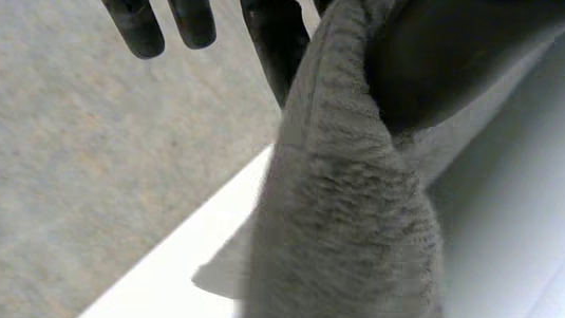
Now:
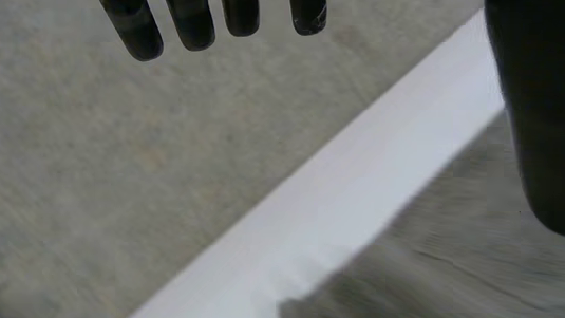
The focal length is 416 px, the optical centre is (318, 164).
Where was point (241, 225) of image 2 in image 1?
[185, 225]
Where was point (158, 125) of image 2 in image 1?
[104, 132]
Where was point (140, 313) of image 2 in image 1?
[88, 311]
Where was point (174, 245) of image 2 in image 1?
[121, 246]
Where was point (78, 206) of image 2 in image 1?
[24, 211]
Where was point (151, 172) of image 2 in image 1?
[97, 177]
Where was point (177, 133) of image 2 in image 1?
[123, 140]
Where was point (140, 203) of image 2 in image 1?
[87, 206]
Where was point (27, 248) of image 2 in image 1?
out of view
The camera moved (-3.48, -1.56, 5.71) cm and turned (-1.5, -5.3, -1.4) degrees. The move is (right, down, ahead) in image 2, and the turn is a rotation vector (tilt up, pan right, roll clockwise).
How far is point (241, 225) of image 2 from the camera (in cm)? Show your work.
In image 1: (185, 225)
Lens distortion: small
With the camera's turn undone = (185, 225) rotated by (1.5, 5.3, 1.4) degrees = (225, 210)
Parallax in x = 225 − 241 = -16 px
Pixels from centre = 225 − 318 = -93 px
Depth = (focal length × move right − pixels from centre × move ahead) ÷ parallax = (416 × (-3.48) − (-93) × 5.71) ÷ (-16) = (-1447.68 − (-531.03)) ÷ (-16) = -916.65 ÷ (-16) = 57.3 cm
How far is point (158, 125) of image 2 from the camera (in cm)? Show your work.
In image 1: (104, 132)
Lens distortion: small
With the camera's turn undone = (104, 132) rotated by (1.5, 5.3, 1.4) degrees = (151, 118)
Parallax in x = 151 − 158 = -7 px, too small to triangulate
Depth ≈ 55.0 cm
